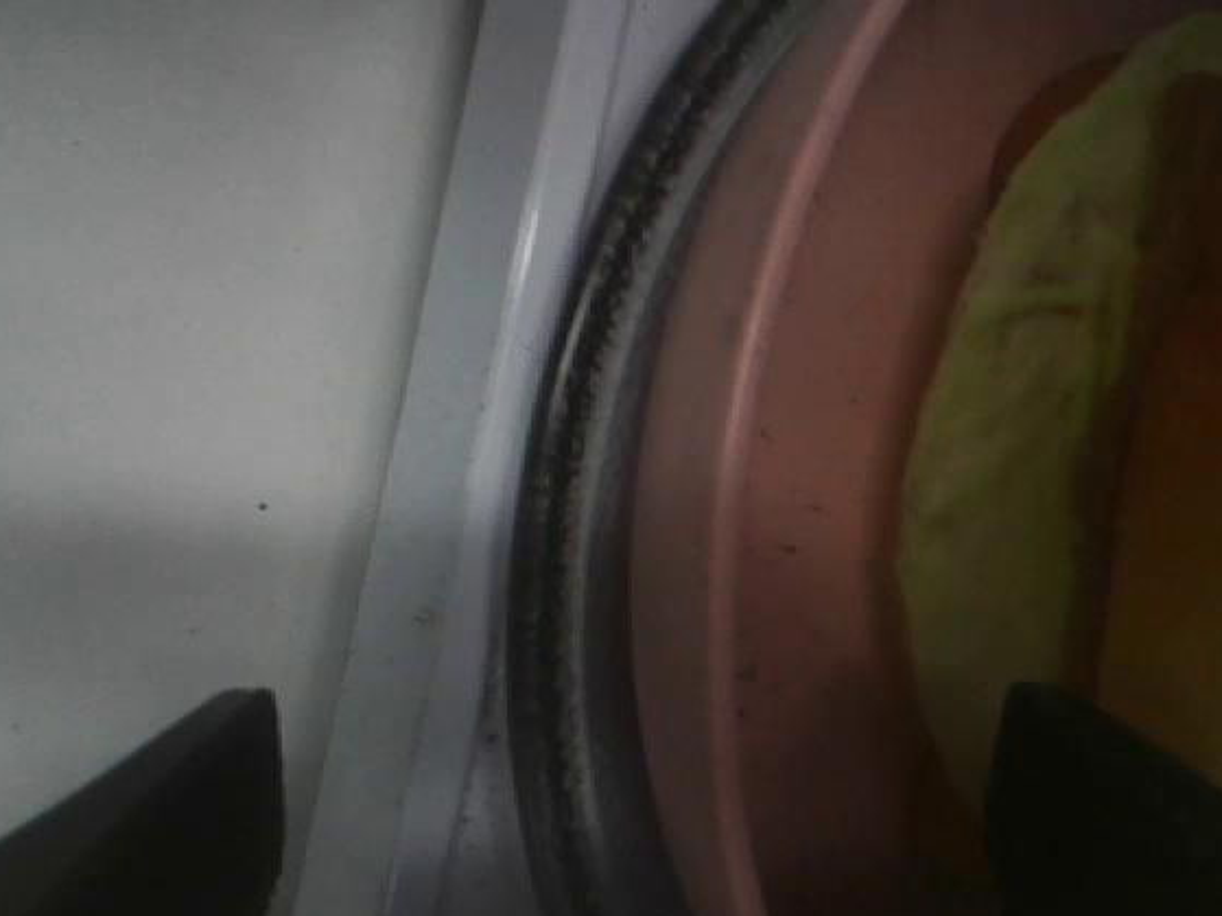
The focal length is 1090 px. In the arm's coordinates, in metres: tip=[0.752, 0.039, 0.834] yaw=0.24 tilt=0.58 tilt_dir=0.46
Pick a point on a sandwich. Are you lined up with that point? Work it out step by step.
Sandwich: pixel (1032, 503)
Going straight down, the gripper lands at: (639, 767)
Error right in the picture ≈ 0.069 m
Error up in the picture ≈ 0.020 m
Picture right, in the arm's axes = (cos(yaw), sin(yaw)) = (cos(0.24), sin(0.24)) = (0.971, 0.238)
Picture up, in the arm's axes = (-sin(yaw), cos(yaw)) = (-0.238, 0.971)
Move = error right * picture right + error up * picture up = 0.069 * (0.971, 0.238) + 0.020 * (-0.238, 0.971) = (0.062, 0.036) m
New position = tip + move = (0.752, 0.039) + (0.062, 0.036) = (0.814, 0.075) m
Distance to move = sqrt(0.062^2 + 0.036^2) = 0.072 m
Lined up (within 0.02 m)? 0.072 >= 0.02, so no
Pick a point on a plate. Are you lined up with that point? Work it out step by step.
Plate: pixel (812, 549)
Going straight down, the gripper lands at: (639, 767)
Error right in the picture ≈ 0.043 m
Error up in the picture ≈ 0.013 m
Picture right, in the arm's axes = (cos(yaw), sin(yaw)) = (cos(0.24), sin(0.24)) = (0.971, 0.238)
Picture up, in the arm's axes = (-sin(yaw), cos(yaw)) = (-0.238, 0.971)
Move = error right * picture right + error up * picture up = 0.043 * (0.971, 0.238) + 0.013 * (-0.238, 0.971) = (0.039, 0.023) m
New position = tip + move = (0.752, 0.039) + (0.039, 0.023) = (0.791, 0.062) m
Distance to move = sqrt(0.039^2 + 0.023^2) = 0.045 m
Lined up (within 0.02 m)? 0.045 >= 0.02, so no
